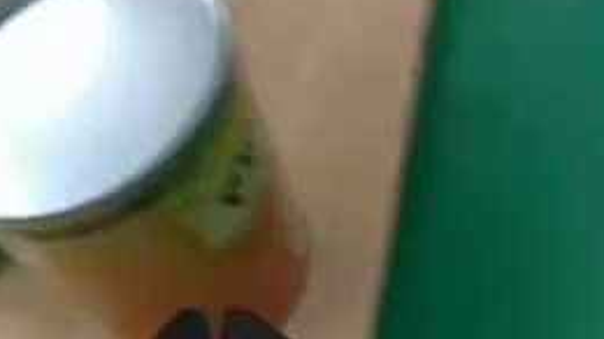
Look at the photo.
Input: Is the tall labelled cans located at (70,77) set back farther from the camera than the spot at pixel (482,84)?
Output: No
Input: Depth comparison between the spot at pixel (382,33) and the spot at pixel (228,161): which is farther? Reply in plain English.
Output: It would be the spot at pixel (382,33).
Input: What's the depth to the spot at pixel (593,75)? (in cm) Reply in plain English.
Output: The spot at pixel (593,75) sits about 28.3 centimeters away.
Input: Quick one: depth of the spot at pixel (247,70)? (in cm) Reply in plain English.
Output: 25.4 centimeters, roughly.
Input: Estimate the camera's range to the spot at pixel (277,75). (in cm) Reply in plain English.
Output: About 25.1 centimeters.
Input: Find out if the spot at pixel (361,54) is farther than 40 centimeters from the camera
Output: No
